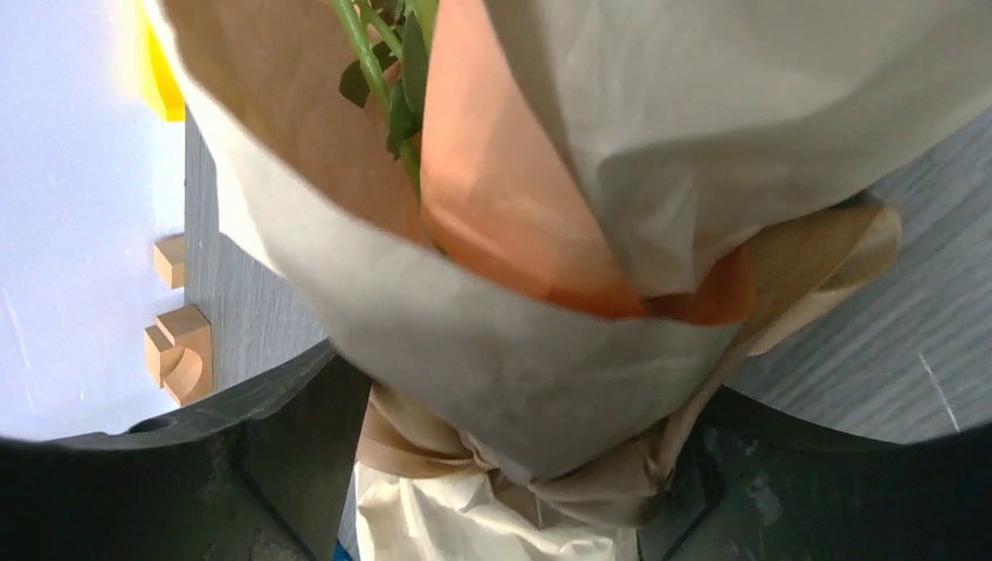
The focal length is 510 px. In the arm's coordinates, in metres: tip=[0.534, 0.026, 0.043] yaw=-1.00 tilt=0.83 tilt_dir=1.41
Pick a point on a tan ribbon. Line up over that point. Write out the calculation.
Tan ribbon: at (821, 254)
Where the gripper would land: (488, 339)
Error right in the image ≈ 0.077 m
Error up in the image ≈ 0.043 m
Image right, in the arm's axes = (cos(yaw), sin(yaw)) = (cos(-1.00), sin(-1.00)) = (0.540, -0.841)
Image up, in the arm's axes = (-sin(yaw), cos(yaw)) = (0.841, 0.540)
Move = error right × image right + error up × image up = 0.077 × (0.540, -0.841) + 0.043 × (0.841, 0.540) = (0.078, -0.042) m
Target = tip + move = (0.534, 0.026) + (0.078, -0.042) = (0.612, -0.016) m
Length of the move = √(0.078² + (-0.042)²) = 0.089 m
Already lined up (within 0.02 m)? 0.089 ≥ 0.02, so no
